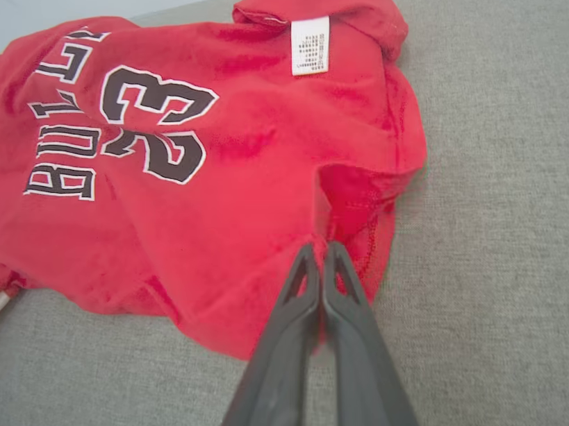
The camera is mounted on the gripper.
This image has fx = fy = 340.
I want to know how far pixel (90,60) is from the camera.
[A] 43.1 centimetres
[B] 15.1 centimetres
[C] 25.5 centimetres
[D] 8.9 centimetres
[C]
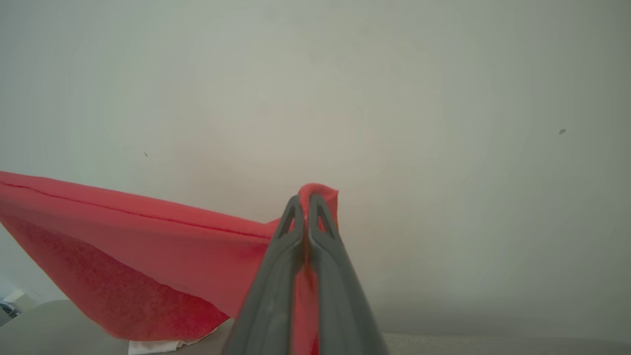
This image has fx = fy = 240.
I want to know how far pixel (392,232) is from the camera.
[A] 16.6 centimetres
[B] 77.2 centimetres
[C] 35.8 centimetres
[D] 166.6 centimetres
[C]
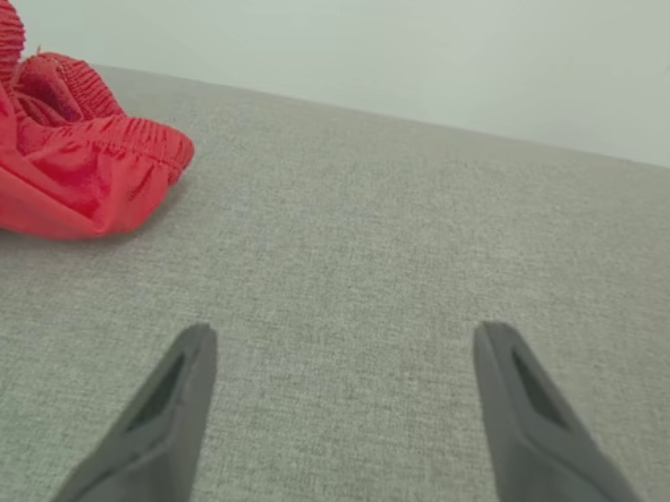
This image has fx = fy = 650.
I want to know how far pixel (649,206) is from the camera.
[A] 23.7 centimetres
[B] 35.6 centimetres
[B]
